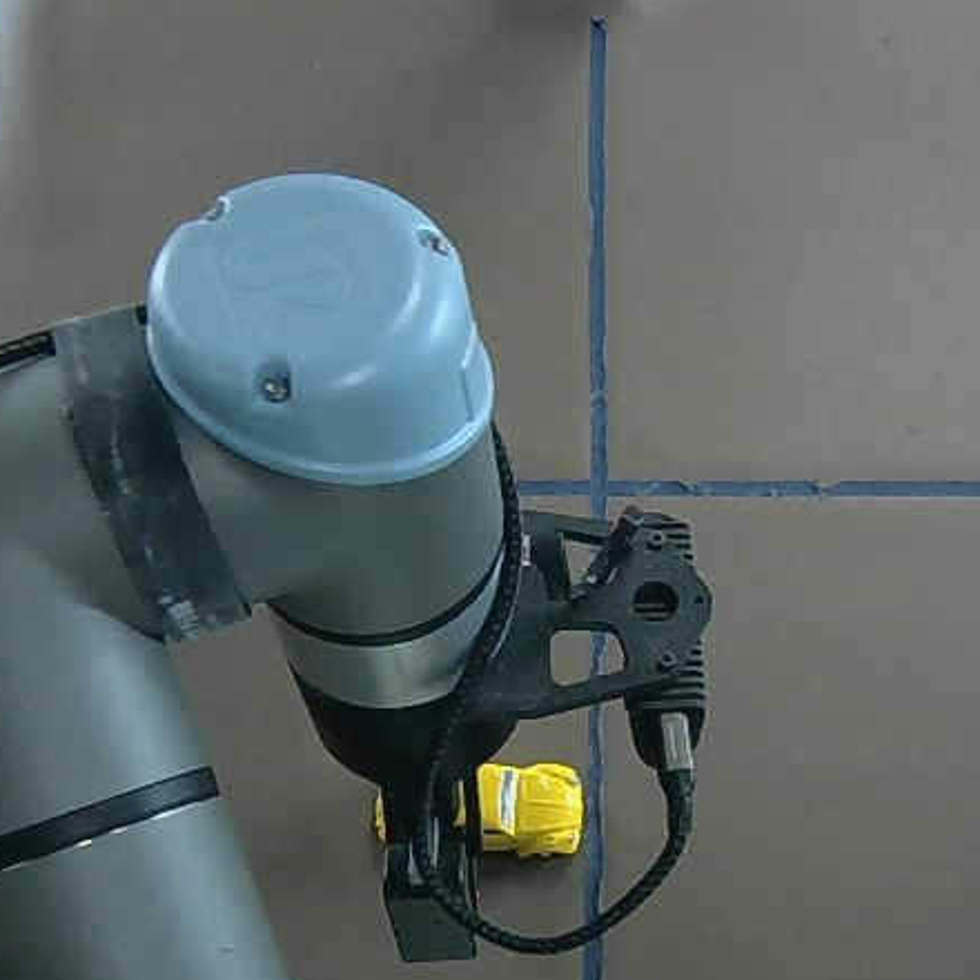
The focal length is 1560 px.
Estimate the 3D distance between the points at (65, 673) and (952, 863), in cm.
55.6
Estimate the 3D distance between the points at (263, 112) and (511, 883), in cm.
52.3
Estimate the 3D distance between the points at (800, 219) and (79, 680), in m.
0.709
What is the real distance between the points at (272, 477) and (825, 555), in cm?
55.4
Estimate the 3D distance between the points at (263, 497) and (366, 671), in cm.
9.4
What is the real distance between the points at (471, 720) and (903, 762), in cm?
41.6
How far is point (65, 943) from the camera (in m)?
0.357
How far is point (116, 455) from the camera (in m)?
0.363
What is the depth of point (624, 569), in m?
0.499
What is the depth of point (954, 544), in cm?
89.0
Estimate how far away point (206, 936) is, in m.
0.372
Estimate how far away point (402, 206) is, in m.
0.373
